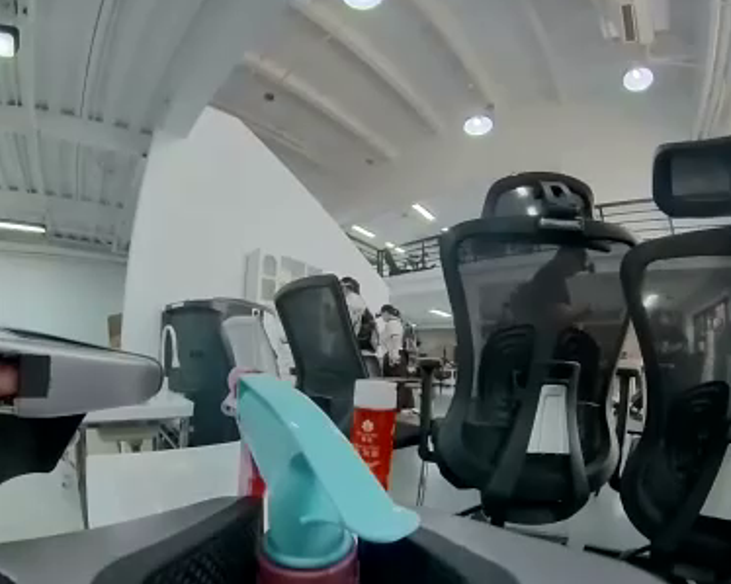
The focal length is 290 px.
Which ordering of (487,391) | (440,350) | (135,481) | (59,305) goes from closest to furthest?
(135,481), (487,391), (59,305), (440,350)

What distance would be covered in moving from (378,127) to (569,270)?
20.590 ft

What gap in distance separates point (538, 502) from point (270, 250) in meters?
3.187

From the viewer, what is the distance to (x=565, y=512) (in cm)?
54.3

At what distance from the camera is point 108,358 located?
0.109m

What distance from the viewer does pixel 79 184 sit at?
7.940 ft

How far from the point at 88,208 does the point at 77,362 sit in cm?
453.9

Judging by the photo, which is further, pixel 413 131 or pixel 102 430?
pixel 413 131

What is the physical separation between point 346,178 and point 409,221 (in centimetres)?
180.2

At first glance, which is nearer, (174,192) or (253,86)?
(174,192)

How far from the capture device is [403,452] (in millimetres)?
1048

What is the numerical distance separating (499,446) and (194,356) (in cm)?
155.3

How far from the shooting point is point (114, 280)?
12.400 ft

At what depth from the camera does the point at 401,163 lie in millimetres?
6439

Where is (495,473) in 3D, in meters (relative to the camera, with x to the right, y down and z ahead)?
(0.316, 0.396, 0.586)

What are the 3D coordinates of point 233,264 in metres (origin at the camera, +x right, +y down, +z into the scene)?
(-1.308, -0.314, 2.820)

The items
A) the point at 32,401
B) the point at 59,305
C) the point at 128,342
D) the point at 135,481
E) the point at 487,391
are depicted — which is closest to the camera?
the point at 32,401

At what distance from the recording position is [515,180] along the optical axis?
71.5cm

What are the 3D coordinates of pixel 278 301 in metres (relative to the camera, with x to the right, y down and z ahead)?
(-0.352, 0.033, 1.176)

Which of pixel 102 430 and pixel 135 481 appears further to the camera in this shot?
pixel 102 430

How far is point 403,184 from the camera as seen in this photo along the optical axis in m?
6.432

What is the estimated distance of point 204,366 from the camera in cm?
147.2

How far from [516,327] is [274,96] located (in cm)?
589.2
